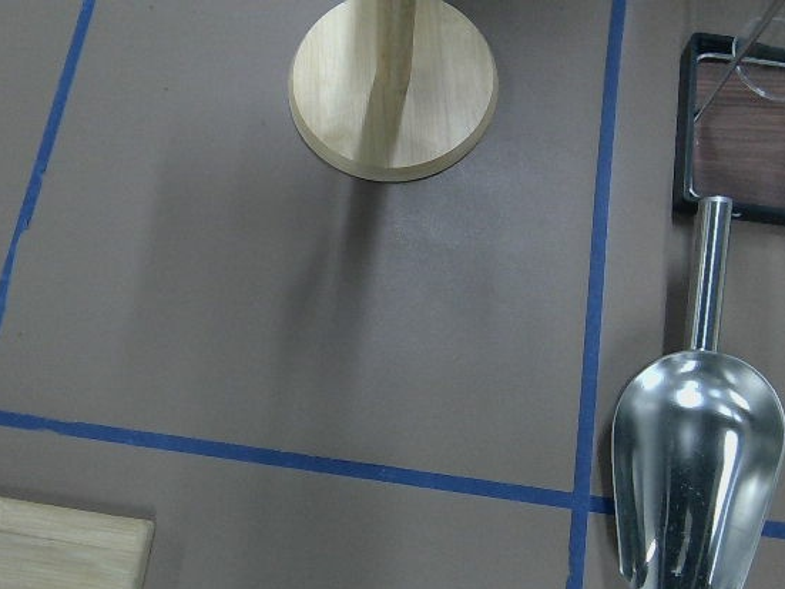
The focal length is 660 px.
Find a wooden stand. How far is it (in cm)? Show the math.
Pixel: (395, 77)
Endpoints: (289, 90), (496, 90)
Span in pixels = 496 - 289 = 207 px
Actual span ≈ 14.7 cm
Depth = focal length · actual span / span in pixels = 660 · 14.7 / 207 = 46.9 cm
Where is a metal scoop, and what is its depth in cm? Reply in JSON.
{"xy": [698, 428], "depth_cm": 38.1}
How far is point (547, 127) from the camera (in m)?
0.47
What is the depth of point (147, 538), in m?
0.40
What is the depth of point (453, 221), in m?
0.46
